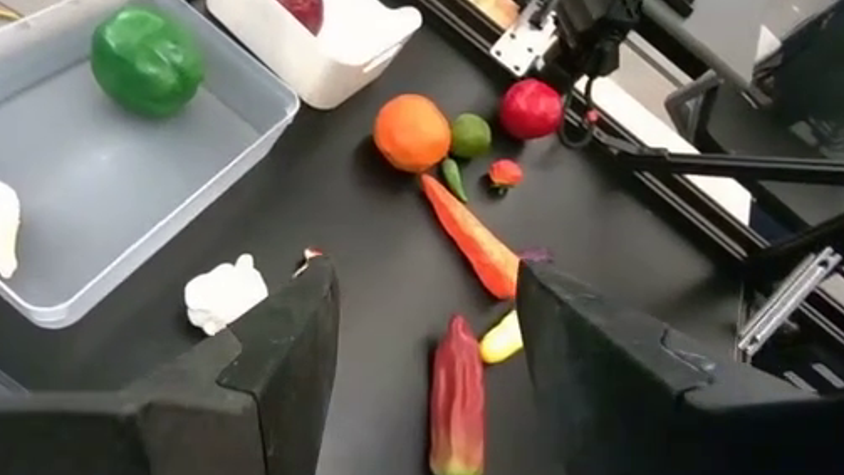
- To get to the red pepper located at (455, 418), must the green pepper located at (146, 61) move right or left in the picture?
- Right
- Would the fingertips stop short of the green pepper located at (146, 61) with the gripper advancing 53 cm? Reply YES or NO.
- NO
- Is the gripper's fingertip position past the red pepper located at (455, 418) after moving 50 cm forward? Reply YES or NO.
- YES
